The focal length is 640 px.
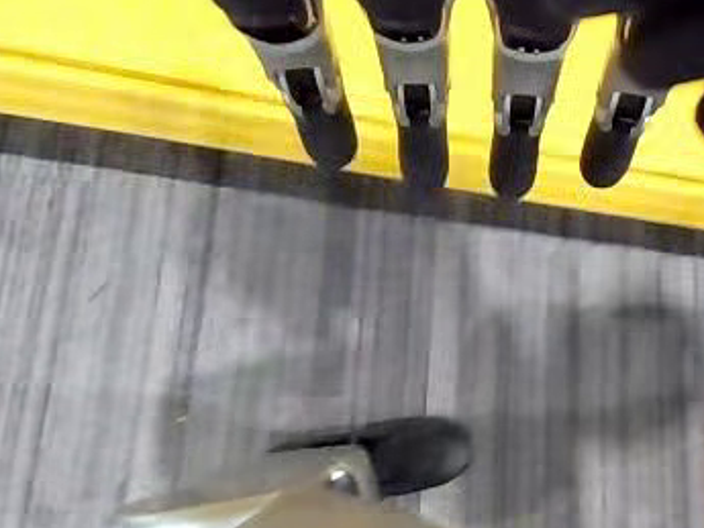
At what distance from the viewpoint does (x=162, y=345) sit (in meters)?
0.624

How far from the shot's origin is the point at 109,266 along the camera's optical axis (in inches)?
25.15

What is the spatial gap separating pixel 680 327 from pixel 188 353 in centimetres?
51.0

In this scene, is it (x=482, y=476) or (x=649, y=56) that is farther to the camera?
(x=482, y=476)

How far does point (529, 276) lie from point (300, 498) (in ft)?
1.390

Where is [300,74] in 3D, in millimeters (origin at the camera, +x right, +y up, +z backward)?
(-9, 35, -124)

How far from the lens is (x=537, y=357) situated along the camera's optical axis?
2.062 ft

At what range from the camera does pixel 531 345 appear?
0.632 meters

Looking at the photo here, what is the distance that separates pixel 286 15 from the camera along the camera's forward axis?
0.095m

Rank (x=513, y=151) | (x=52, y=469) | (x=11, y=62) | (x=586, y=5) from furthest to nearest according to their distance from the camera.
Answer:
(x=52, y=469) → (x=11, y=62) → (x=513, y=151) → (x=586, y=5)

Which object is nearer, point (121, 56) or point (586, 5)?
point (586, 5)

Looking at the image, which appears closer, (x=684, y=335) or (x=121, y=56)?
(x=121, y=56)

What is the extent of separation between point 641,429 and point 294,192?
0.436 meters

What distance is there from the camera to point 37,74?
0.367 m

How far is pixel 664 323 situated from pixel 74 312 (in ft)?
1.933

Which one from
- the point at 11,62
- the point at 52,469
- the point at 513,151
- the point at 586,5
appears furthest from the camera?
the point at 52,469

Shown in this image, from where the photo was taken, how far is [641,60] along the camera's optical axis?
71 mm

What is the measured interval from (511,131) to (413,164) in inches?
1.34

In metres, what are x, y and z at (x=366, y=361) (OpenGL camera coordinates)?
(0.014, -0.097, -0.621)

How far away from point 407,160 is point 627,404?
559 mm

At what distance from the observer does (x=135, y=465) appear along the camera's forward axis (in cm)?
59.9

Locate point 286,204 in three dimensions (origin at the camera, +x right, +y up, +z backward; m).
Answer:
(-0.062, 0.058, -0.658)

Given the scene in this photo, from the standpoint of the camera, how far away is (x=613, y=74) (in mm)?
114
